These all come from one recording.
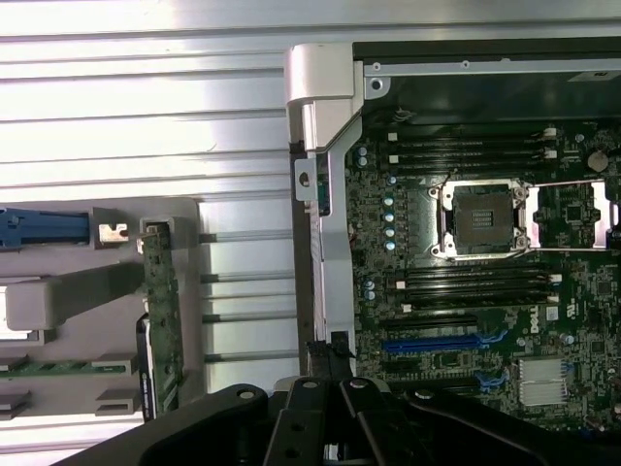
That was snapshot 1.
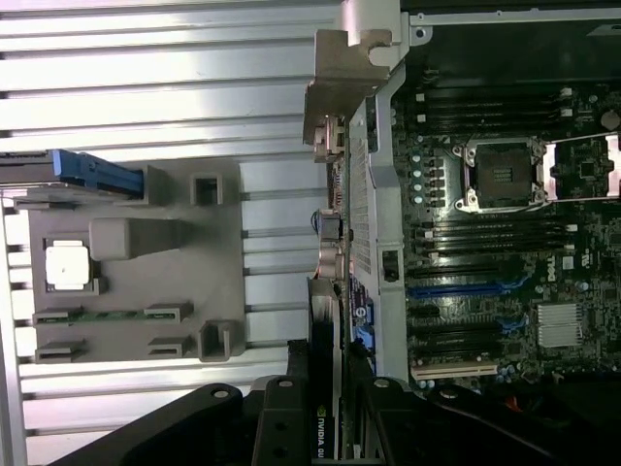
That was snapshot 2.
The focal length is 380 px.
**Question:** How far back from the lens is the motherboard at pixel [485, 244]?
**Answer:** The depth is 0.39 meters.

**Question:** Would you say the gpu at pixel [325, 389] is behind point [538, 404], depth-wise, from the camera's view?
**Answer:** no

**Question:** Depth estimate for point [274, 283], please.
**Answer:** 0.41 meters from the camera.

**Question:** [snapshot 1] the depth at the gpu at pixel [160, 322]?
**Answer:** The depth is 0.31 meters.

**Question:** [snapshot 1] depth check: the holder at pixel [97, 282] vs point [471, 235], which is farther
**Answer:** I think point [471, 235].

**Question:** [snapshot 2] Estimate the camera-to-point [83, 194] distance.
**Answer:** I'd say 0.30 meters.

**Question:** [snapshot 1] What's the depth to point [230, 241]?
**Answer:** It's roughly 0.38 meters from the lens.

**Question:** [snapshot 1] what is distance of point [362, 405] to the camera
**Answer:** It's 0.10 meters away.

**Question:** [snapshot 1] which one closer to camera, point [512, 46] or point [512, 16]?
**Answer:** Pretty sure it's point [512, 46].

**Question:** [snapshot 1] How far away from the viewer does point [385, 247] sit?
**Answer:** 0.36 meters, roughly.

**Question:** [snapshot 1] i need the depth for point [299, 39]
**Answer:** Close to 0.37 meters.

